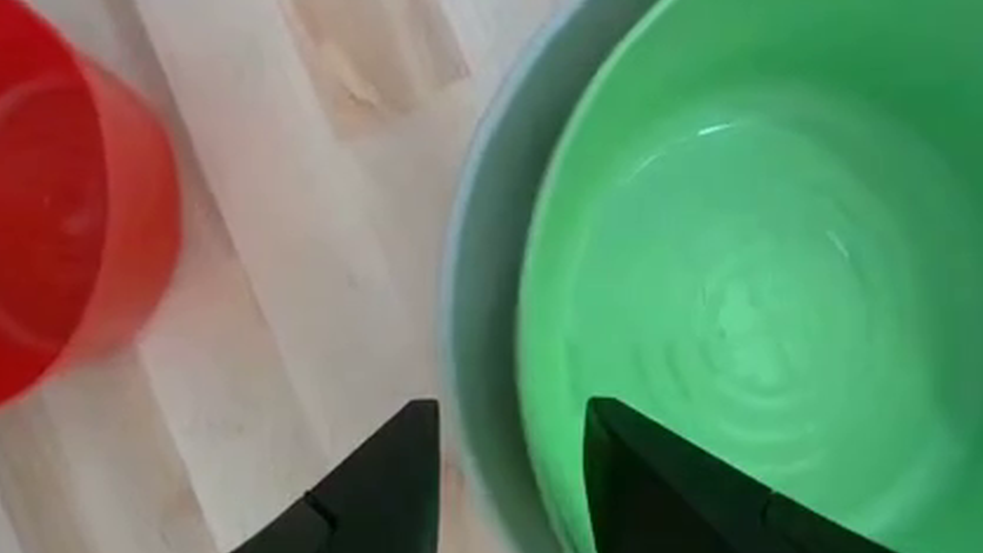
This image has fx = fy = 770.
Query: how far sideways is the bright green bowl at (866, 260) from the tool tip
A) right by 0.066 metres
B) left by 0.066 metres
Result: A
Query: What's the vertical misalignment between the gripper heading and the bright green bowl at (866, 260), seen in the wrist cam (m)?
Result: Up by 0.015 metres.
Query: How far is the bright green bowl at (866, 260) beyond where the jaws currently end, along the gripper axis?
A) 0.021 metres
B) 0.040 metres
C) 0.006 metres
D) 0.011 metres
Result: B
